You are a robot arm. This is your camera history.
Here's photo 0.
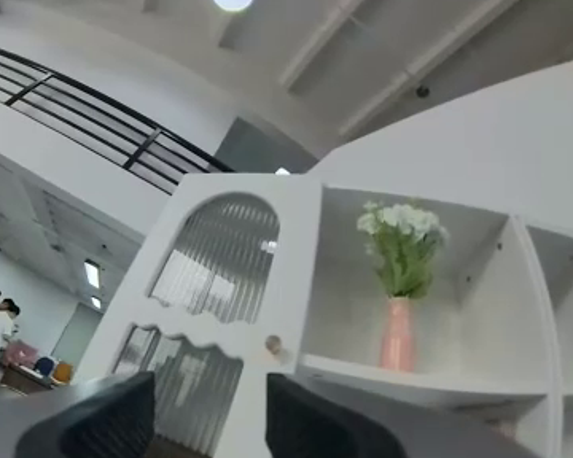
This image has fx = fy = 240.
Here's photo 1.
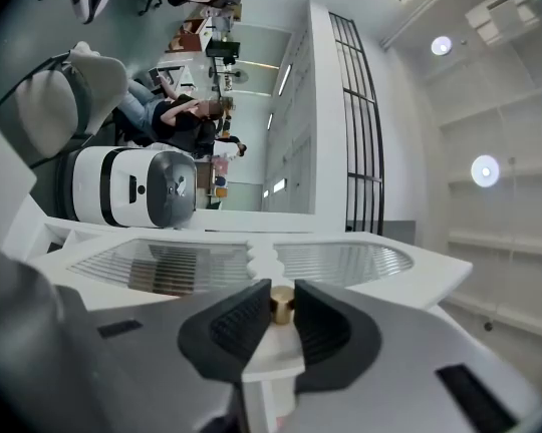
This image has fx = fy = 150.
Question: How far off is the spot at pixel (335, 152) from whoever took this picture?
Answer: Around 1.751 m

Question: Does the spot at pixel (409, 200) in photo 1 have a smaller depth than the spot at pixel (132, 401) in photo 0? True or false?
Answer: False

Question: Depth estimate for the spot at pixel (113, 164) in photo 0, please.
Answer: Around 1.641 m

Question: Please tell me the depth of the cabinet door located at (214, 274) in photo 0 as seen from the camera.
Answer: Around 0.344 m

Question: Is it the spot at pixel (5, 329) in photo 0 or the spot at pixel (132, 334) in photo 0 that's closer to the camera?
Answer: The spot at pixel (132, 334) in photo 0

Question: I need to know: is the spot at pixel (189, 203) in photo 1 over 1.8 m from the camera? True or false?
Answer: False

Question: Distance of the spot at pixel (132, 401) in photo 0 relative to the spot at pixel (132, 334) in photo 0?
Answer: Around 0.284 m

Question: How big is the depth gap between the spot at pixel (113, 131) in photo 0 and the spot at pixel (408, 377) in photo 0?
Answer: Around 1.632 m

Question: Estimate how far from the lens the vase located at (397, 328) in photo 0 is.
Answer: Around 0.364 m

